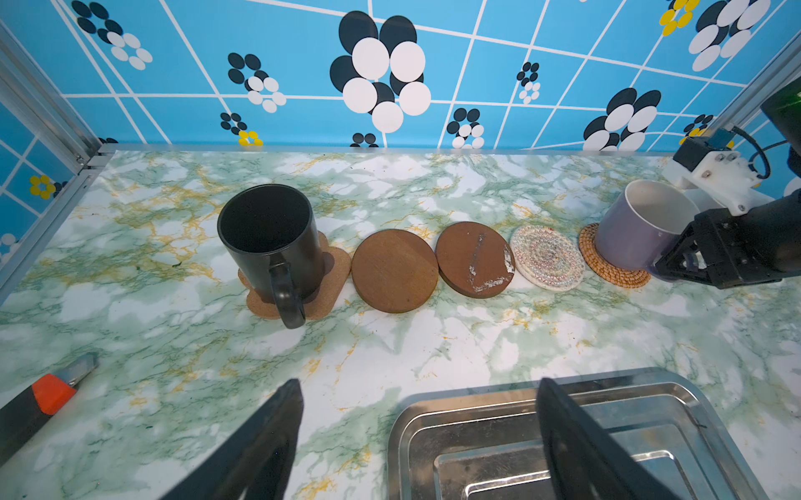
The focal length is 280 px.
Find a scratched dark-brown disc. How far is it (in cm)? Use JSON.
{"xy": [474, 252], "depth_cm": 38.2}
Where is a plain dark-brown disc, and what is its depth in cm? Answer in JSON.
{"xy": [393, 269], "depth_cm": 35.1}
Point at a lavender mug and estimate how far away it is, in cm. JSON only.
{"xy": [655, 209], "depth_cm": 38.8}
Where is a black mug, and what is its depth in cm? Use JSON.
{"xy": [265, 223], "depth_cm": 30.1}
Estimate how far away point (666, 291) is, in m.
0.396
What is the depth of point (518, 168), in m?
0.519
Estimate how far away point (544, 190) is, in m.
0.492
